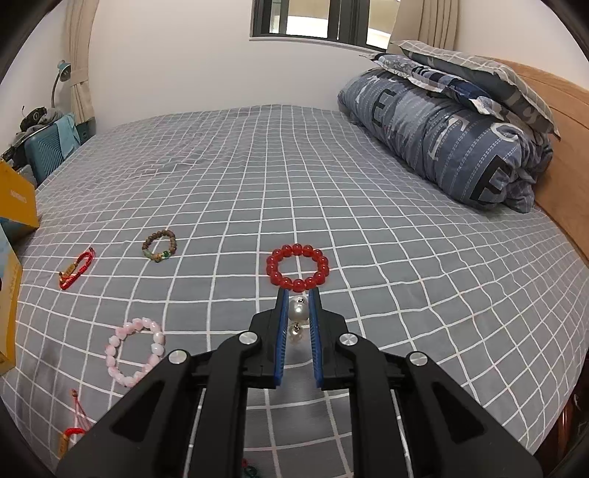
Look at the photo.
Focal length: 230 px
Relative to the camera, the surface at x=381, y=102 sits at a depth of 65.3 cm.
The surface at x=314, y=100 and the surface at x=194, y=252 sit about 103.2 cm from each other.
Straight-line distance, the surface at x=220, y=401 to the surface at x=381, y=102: 85.8 cm.
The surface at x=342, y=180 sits 49.3 cm from the camera.
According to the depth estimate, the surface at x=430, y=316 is 21.5 cm from the camera.
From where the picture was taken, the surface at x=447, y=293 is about 23.8 cm away.
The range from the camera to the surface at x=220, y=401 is 4.5 cm.
